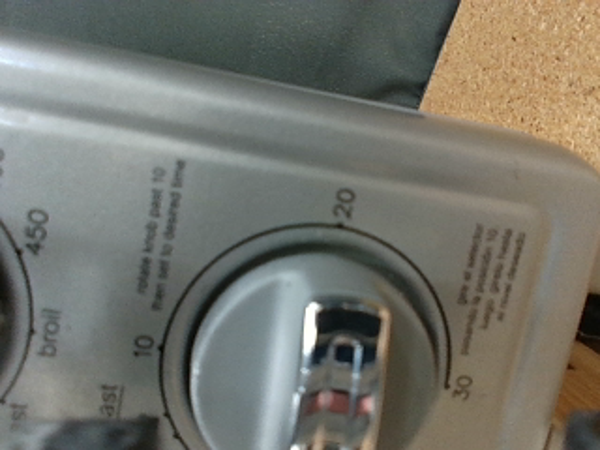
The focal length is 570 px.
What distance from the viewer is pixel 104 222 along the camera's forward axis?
0.078 meters

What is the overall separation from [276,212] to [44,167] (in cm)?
3.1

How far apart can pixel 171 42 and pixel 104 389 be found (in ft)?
0.944

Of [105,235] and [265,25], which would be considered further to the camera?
[265,25]

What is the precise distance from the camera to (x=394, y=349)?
0.267ft

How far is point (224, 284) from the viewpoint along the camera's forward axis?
8.3 centimetres

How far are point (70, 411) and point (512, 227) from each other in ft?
0.229

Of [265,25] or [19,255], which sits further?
[265,25]

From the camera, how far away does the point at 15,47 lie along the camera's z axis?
7.5 centimetres

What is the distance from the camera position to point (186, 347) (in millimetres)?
83

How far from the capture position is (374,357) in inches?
2.83

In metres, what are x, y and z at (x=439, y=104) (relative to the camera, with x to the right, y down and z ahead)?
(0.072, -0.067, 0.320)

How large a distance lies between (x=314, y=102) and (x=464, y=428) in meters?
0.056

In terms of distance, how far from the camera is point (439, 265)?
8.5 centimetres

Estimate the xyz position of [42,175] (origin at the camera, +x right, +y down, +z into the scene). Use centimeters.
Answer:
(-3.5, -0.6, 7.6)

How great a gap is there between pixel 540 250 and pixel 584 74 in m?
0.150

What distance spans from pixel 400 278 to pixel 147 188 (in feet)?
0.126

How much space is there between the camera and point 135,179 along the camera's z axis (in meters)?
0.077

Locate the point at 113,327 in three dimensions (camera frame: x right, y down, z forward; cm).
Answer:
(-2.8, 1.4, 8.1)

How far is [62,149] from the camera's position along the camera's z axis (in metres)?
0.076
